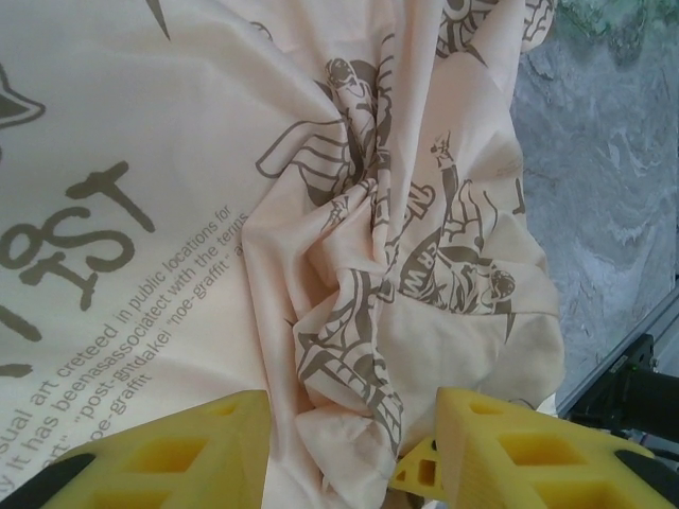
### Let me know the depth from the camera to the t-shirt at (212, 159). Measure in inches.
About 5.9 in

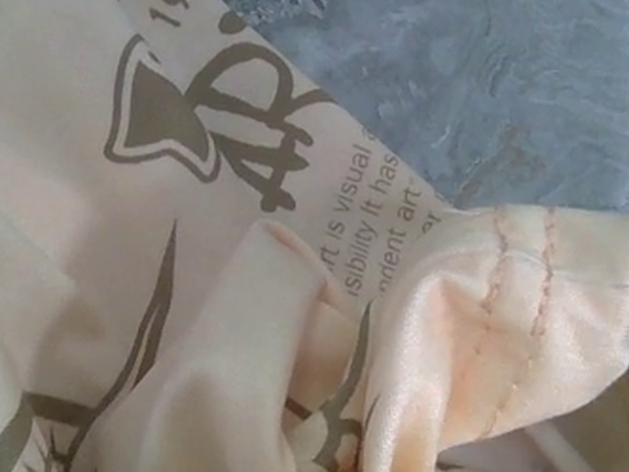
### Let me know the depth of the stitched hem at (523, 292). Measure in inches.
About 3.4 in

